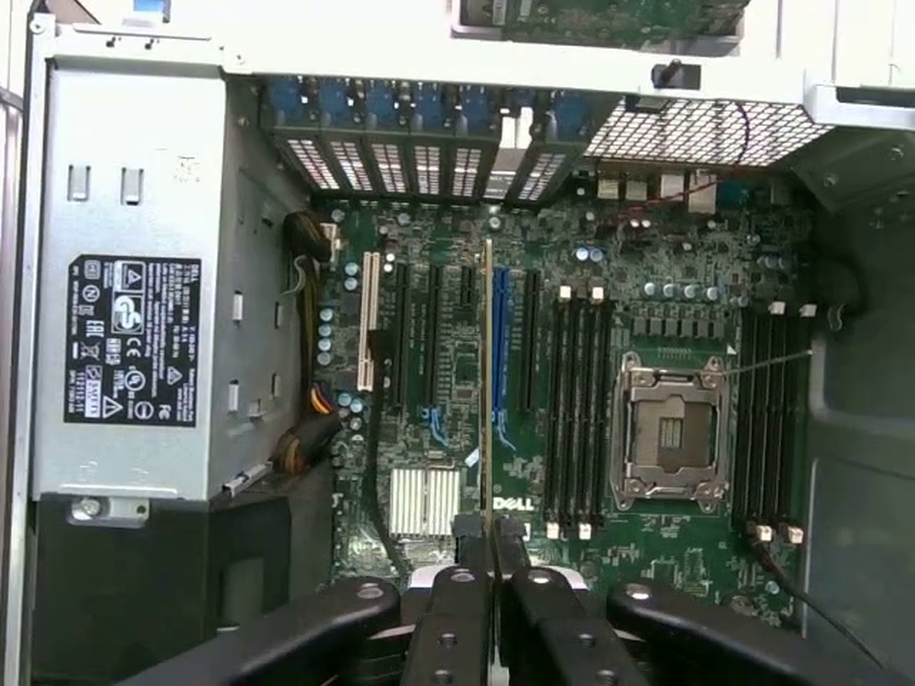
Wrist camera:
The breadth of the power supply label at column 132, row 340 is about 50 millimeters.
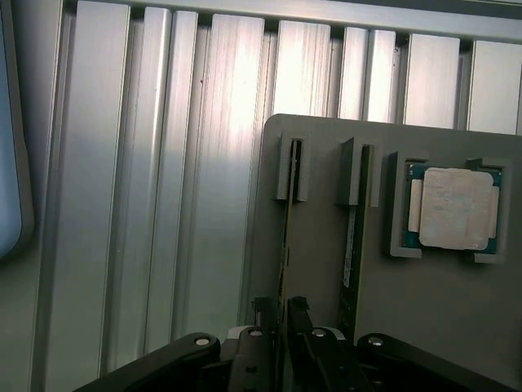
The breadth of the square CPU chip at column 456, row 209 is about 49 millimeters.
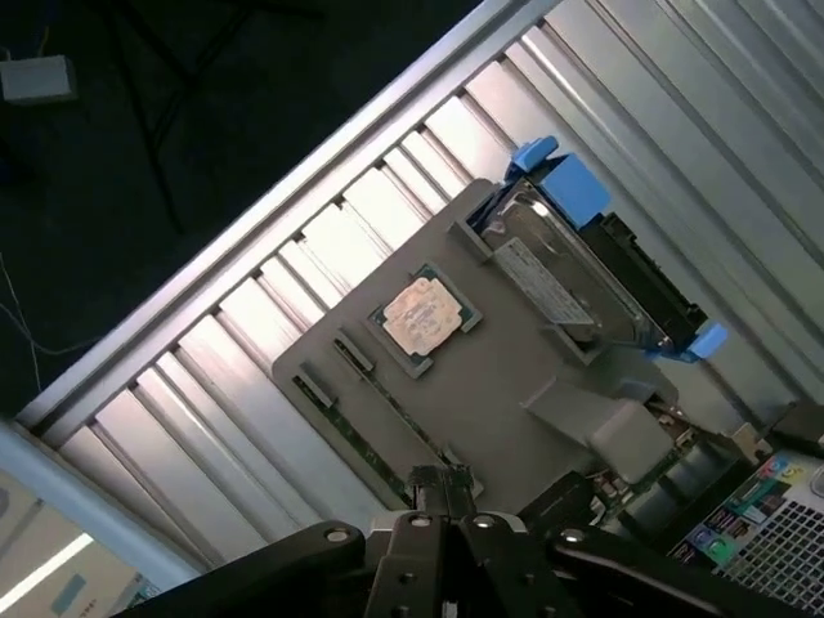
The breadth of the square silver CPU at column 424, row 317 is about 49 millimeters.
